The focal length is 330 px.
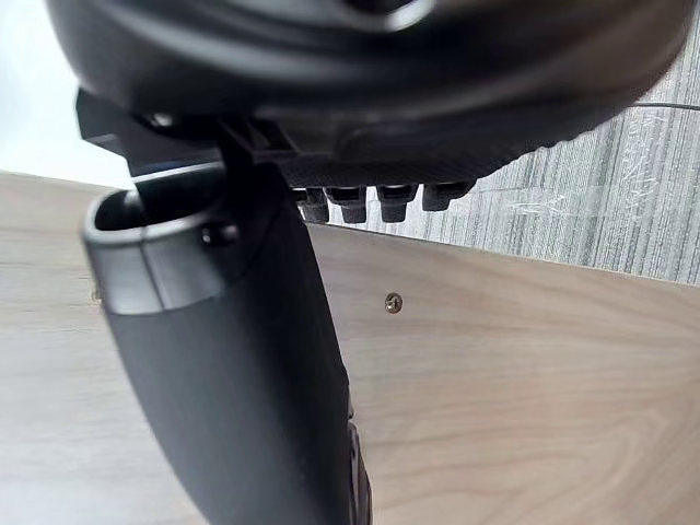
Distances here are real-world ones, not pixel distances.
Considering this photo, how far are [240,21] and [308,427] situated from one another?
64 millimetres

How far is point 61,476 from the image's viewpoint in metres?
0.091

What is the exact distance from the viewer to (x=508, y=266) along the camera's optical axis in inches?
6.35

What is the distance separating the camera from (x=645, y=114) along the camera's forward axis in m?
0.630

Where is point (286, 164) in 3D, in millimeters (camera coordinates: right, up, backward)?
(-14, 20, -65)

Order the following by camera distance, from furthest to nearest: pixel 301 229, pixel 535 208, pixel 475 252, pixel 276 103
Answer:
pixel 535 208, pixel 475 252, pixel 301 229, pixel 276 103

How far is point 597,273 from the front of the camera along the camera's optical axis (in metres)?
0.190

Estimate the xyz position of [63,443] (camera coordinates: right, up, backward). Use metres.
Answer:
(-0.082, -0.049, -0.091)

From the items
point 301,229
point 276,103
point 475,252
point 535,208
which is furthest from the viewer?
point 535,208

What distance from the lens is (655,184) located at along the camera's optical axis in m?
0.646

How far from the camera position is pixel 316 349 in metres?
0.066

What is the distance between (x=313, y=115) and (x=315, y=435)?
0.057m

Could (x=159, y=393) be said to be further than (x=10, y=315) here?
No

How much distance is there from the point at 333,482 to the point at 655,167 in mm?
855

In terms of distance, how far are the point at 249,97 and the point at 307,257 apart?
1.23 inches

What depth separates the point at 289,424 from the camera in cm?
6.0

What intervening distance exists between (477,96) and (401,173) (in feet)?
0.088

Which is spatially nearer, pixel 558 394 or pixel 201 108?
pixel 201 108

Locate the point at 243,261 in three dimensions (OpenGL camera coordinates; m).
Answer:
(-0.018, 0.001, -0.053)

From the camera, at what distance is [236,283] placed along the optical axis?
5.3 centimetres

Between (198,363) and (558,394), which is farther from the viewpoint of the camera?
(558,394)

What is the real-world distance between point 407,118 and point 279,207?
0.028 meters

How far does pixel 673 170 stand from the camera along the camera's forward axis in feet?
2.040
